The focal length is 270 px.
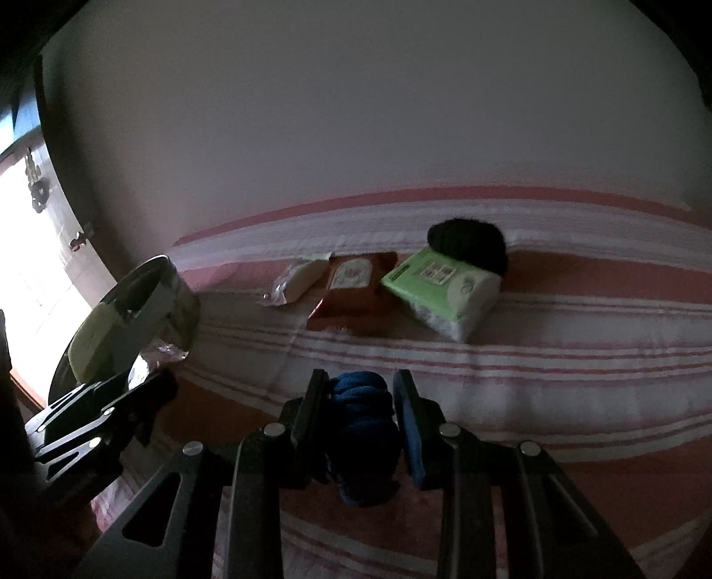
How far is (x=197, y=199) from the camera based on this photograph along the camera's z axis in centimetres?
51.3

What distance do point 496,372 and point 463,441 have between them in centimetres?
8.3

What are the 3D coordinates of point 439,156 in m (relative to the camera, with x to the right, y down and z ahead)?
(0.116, -0.213, 0.340)

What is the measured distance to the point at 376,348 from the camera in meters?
0.176

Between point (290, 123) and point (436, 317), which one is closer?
point (436, 317)

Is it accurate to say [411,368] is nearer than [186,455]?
No

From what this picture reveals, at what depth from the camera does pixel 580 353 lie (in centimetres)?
12.3

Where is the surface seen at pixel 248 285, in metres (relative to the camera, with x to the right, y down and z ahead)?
(-0.121, -0.023, 0.285)

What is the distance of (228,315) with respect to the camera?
0.834ft

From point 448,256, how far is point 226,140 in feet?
1.485

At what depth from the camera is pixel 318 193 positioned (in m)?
0.439

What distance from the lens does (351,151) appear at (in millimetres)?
370

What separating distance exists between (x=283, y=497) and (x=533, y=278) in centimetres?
22.0

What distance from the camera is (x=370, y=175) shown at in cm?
39.2

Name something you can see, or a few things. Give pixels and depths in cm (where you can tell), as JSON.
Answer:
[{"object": "bright window", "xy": [41, 267]}, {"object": "green tissue pack", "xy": [440, 289], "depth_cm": 16.7}]

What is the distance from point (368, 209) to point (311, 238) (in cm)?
8.3

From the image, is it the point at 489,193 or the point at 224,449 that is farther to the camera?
the point at 489,193

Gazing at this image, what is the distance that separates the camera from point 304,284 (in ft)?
0.811
